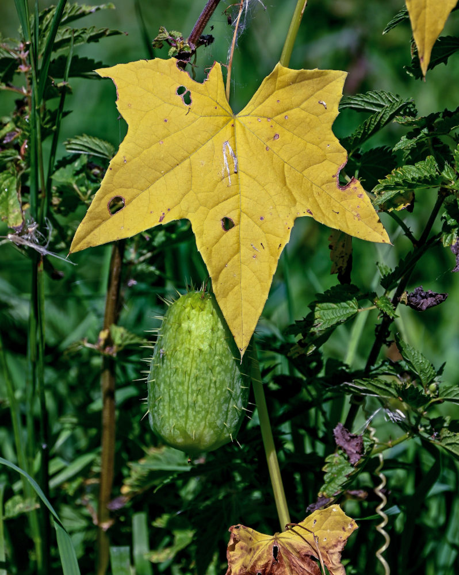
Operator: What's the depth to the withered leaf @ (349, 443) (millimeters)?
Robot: ~275 millimetres.
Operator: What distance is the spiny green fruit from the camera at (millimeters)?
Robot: ~260 millimetres.
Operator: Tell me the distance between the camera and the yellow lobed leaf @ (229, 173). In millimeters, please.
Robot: ~257 millimetres.
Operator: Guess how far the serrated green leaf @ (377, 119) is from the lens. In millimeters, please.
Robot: ~266 millimetres.
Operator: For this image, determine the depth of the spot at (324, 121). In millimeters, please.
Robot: ~254 millimetres.
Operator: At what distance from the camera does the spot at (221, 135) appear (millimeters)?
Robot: ~261 millimetres.
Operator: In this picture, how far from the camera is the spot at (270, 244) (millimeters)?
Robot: ~250 millimetres.
